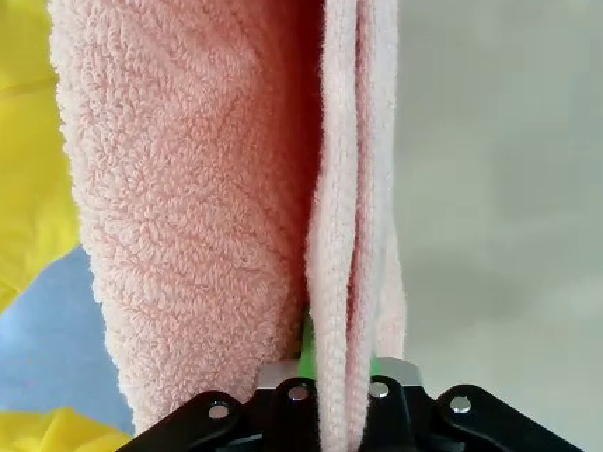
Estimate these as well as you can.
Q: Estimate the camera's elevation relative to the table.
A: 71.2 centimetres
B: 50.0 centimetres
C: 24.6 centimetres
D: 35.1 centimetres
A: B
